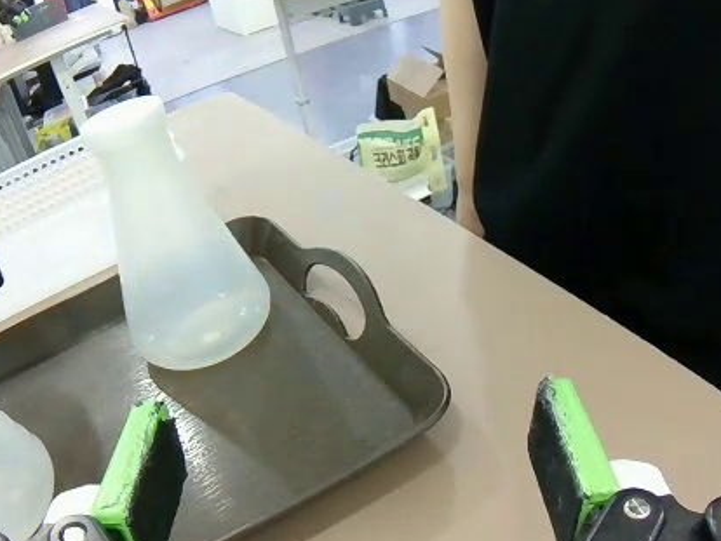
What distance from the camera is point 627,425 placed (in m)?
0.304

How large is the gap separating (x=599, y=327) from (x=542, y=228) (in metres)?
0.106

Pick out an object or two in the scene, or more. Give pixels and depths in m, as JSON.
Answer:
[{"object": "handle cut-out", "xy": [342, 296], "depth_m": 0.427}]

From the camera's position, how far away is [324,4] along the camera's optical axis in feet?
5.929

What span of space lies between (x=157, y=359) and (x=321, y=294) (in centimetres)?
12.1

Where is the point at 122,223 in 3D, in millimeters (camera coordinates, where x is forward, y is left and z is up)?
(363, 144, 28)

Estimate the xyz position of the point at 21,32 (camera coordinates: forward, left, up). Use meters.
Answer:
(2.418, 1.526, 1.074)

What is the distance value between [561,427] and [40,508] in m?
0.320

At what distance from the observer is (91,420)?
38.7 cm

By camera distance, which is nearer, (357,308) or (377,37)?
(357,308)

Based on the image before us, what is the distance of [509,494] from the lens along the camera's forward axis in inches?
11.35

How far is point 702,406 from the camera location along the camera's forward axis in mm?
300

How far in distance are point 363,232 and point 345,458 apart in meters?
0.230

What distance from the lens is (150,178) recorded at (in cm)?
35.2

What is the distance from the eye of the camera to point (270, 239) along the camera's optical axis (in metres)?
0.496

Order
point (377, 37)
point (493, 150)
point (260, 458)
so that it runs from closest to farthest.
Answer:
point (260, 458)
point (493, 150)
point (377, 37)

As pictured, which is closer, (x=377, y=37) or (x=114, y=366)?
(x=114, y=366)

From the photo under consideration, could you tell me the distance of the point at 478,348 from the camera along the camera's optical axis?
378mm
